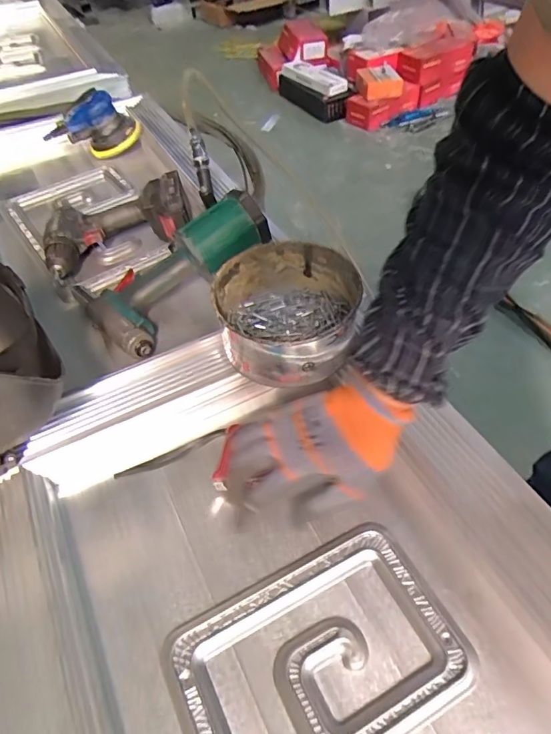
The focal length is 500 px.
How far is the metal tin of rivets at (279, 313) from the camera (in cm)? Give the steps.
Edge pixels: (211, 296), (366, 296)
True size ≈ 18.1 cm
Size in the image = 366 − 211 = 155 px
Distance from the camera = focal length × true size ÷ size in the image = 500 × 18.1 ÷ 155 = 58.4 cm
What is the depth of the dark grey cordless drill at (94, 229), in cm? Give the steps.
Edge pixels: (44, 251), (185, 193)
True size ≈ 24.1 cm
Size in the image = √((185 − 44)² + (251 − 193)²) = 152 px
Distance from the camera = focal length × true size ÷ size in the image = 500 × 24.1 ÷ 152 = 79.3 cm
